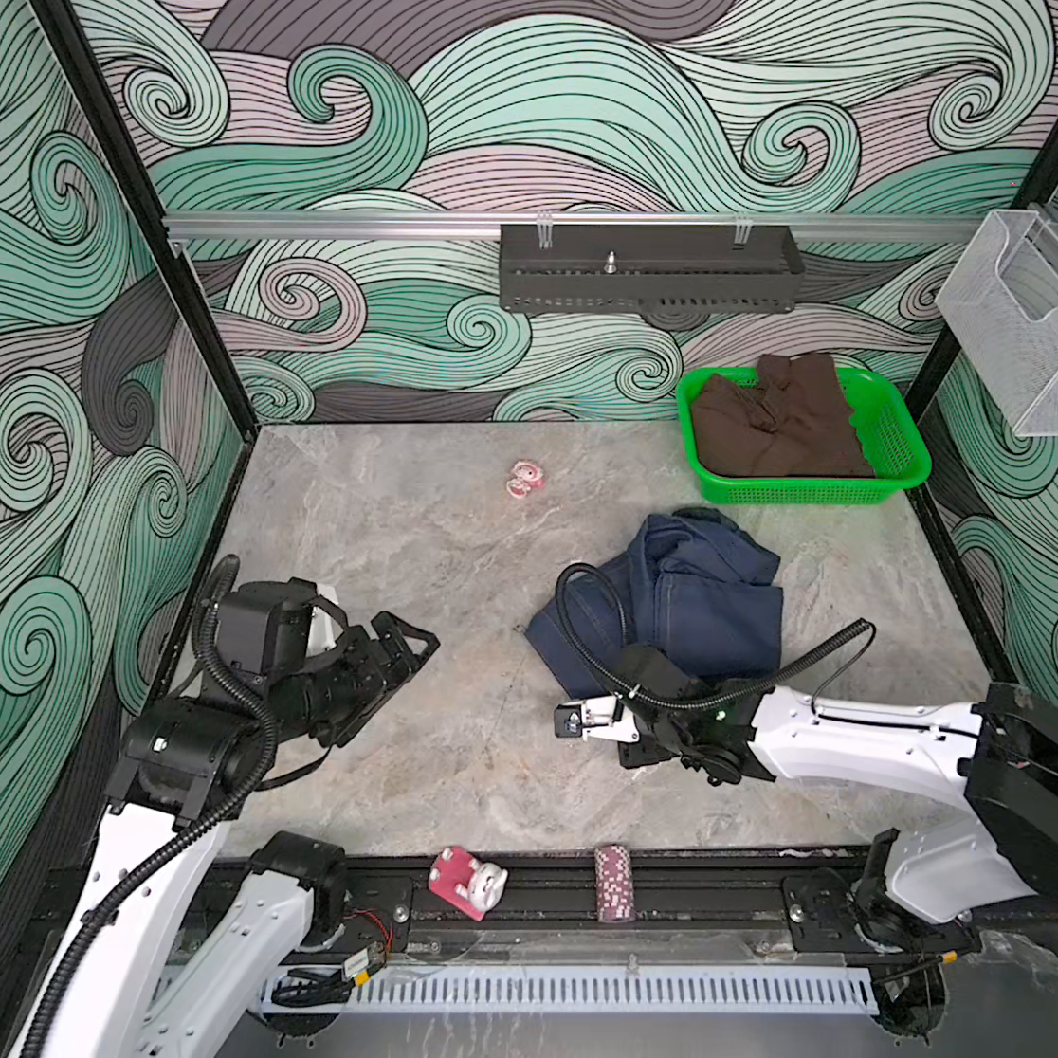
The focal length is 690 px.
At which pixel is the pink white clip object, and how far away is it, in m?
(474, 887), 0.699 m
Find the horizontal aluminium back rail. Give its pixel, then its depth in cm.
(816, 226), 99.2 cm
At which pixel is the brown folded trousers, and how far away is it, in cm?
(797, 418), 116.1 cm
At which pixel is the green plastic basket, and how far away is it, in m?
(897, 451), 1.135 m
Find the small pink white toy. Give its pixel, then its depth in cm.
(525, 476), 113.3 cm
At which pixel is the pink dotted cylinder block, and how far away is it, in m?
(614, 877), 0.743 m
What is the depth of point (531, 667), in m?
0.948
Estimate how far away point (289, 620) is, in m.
0.517
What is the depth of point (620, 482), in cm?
117.8
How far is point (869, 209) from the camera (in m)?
0.990
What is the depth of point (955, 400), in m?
1.156
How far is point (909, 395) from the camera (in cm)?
123.6
